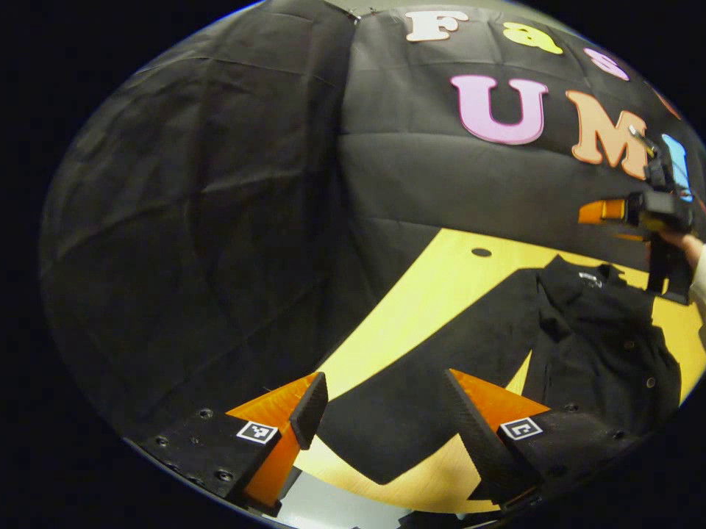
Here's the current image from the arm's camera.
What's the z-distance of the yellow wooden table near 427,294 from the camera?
35.2 centimeters
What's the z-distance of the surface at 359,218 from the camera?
83.0 centimeters
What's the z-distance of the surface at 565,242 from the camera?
47.4 centimeters
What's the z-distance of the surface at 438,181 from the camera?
63.2 centimeters
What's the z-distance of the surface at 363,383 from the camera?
20.5 centimeters
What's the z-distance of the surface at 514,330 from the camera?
24.1 centimeters
